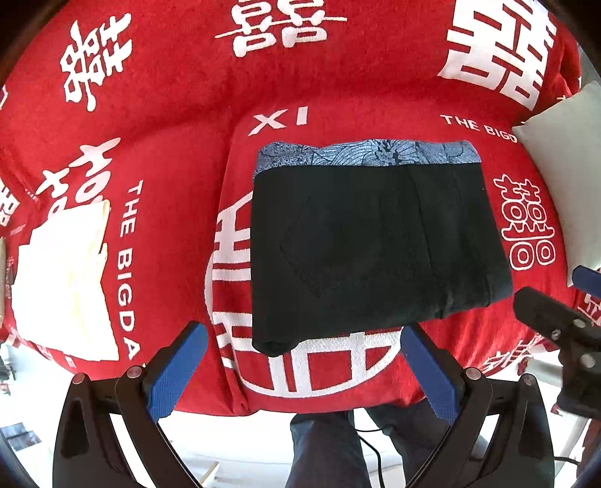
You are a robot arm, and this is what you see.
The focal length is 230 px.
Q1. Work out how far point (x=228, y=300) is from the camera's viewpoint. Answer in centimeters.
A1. 27.4 centimeters.

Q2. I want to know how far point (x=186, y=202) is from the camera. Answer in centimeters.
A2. 30.6 centimeters.

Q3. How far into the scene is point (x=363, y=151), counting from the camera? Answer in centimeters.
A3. 21.3 centimeters.

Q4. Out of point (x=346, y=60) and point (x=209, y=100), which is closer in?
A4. Point (x=346, y=60).

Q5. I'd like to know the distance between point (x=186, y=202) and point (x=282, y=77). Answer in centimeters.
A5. 24.4 centimeters.

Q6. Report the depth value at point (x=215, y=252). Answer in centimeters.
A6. 29.3 centimeters.

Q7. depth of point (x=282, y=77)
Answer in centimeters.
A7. 28.2 centimeters.

